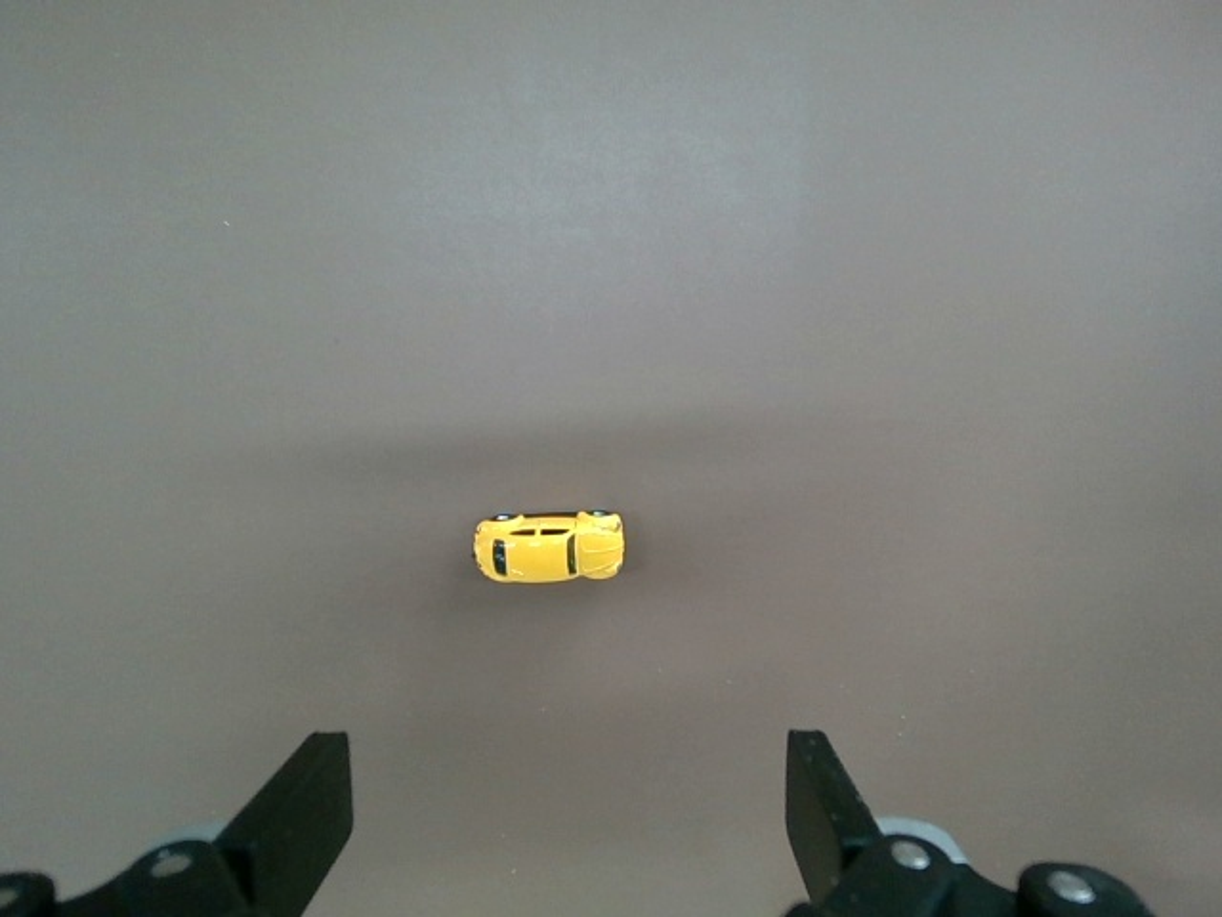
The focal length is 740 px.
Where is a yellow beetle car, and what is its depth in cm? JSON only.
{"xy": [520, 545], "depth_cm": 50.6}
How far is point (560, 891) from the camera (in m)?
0.613
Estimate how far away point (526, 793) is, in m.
0.591
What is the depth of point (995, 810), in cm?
62.0
